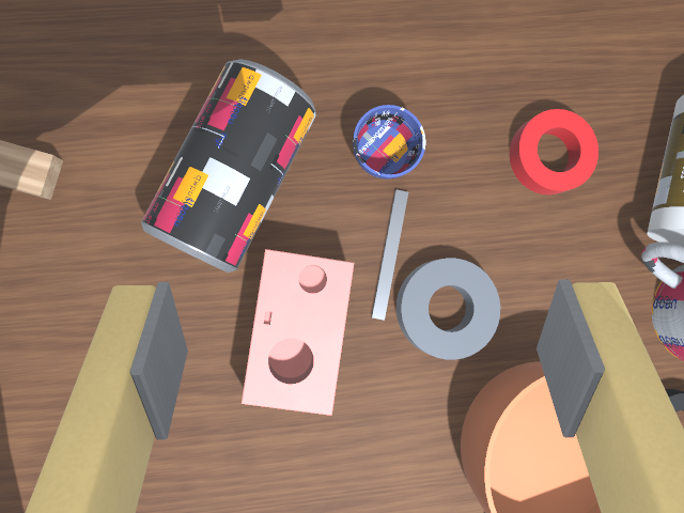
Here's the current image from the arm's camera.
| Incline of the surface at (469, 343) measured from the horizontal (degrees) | 0° |
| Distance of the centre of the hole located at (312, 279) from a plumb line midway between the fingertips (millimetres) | 12mm |
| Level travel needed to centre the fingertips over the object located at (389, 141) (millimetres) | 116mm |
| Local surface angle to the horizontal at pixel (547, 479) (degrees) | 0° |
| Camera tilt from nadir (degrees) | 6° |
